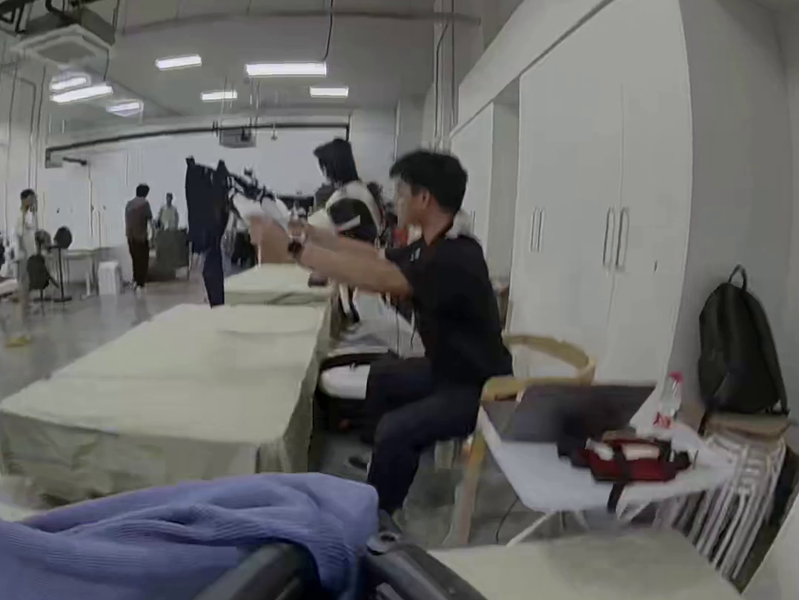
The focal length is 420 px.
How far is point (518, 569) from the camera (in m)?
0.698
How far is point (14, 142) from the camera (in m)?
5.321
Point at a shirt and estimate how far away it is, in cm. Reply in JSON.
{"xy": [456, 305], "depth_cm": 121.9}
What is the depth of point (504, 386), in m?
1.156
